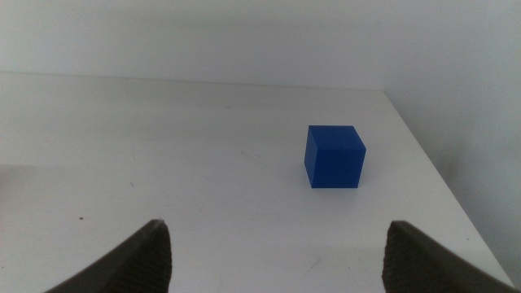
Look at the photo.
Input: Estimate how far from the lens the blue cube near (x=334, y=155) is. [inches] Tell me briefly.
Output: Around 15.0 inches.
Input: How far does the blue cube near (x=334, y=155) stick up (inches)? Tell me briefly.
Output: It stands 2.2 inches high.
